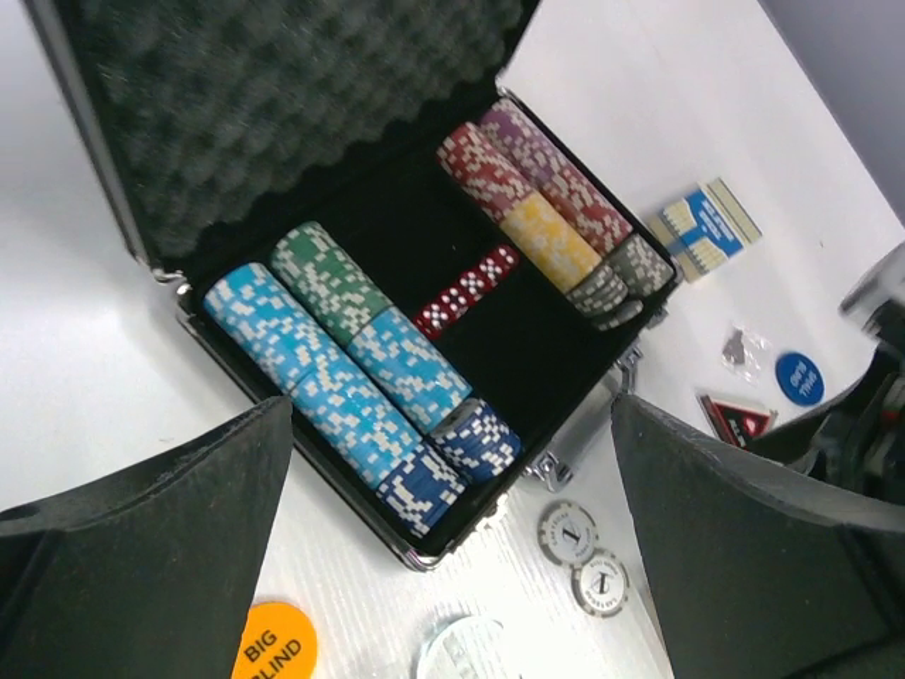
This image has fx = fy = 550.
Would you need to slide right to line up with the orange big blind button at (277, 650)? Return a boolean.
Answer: false
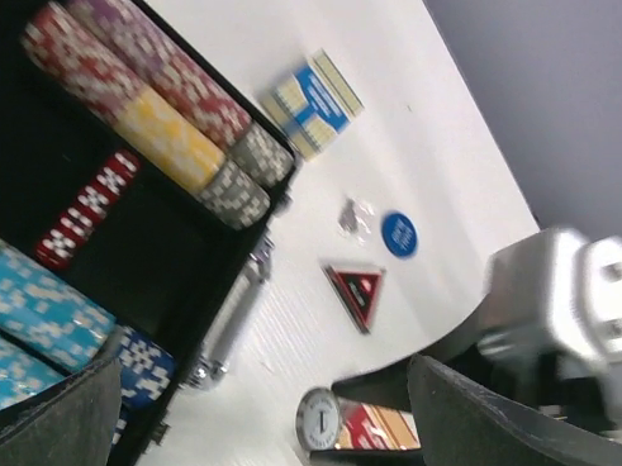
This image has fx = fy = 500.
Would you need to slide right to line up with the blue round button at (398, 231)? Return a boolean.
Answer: true
